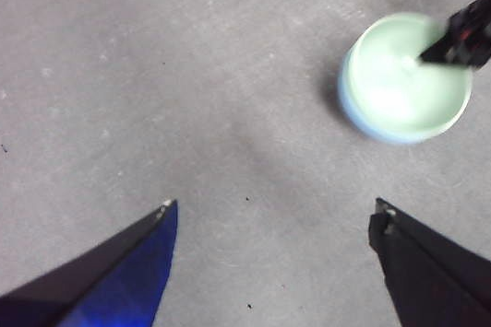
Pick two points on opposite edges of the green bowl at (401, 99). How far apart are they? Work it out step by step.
Actual size ~ 14.6 cm
Opposite edges: (367, 29), (437, 134)
Size in pixels = sqrt((437 - 367)**2 + (134 - 29)**2) = 126 px
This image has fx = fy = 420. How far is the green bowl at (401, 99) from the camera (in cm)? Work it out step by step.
Distance from the camera = focal length * actual size / size in pixels = 420 * 14.6 / 126 = 48.7 cm
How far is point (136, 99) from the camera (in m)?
0.588
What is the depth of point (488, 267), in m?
0.088
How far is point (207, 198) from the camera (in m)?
0.522
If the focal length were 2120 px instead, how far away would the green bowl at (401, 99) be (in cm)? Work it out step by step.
Distance from the camera = focal length * actual size / size in pixels = 2120 * 14.6 / 126 = 245.7 cm
